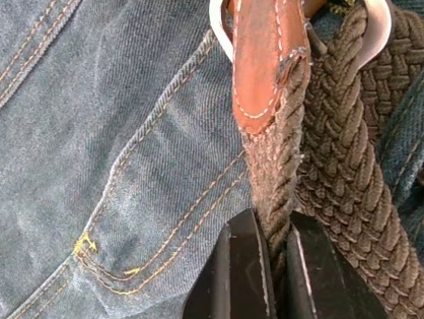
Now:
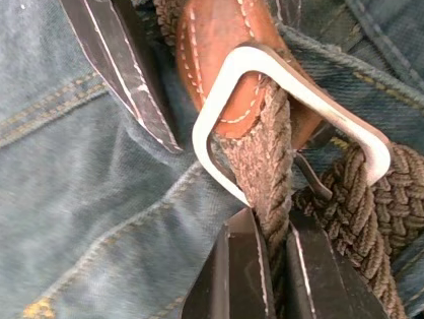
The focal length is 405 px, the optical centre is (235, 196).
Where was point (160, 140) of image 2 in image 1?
moved
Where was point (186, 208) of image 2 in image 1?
[180, 109]
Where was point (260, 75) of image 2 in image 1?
moved
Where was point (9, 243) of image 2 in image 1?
[37, 194]
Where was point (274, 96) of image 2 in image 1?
moved
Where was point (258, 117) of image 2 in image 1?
moved
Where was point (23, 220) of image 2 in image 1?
[43, 170]
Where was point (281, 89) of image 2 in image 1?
moved
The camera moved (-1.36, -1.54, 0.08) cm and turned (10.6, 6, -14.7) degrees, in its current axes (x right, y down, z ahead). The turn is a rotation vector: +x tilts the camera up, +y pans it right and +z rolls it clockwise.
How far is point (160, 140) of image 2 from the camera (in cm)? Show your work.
In image 1: it moved, so can't triangulate
Depth ≈ 14.4 cm
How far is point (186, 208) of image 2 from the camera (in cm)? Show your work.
In image 1: (180, 109)
Lens distortion: small
Corrected for the turn = (180, 109) rotated by (-10.6, -6, 14.7) degrees = (153, 167)
Shift in y = 167 − 208 = -41 px
Pixels from centre = 167 − 196 = -29 px
Depth = (focal length × move down − pixels from centre × move ahead) / shift = (405 × (-1.54) − (-29) × 0.08) / (-41) = (-623.7 − (-2.32)) / (-41) = -621.38 / (-41) = 15.2 cm
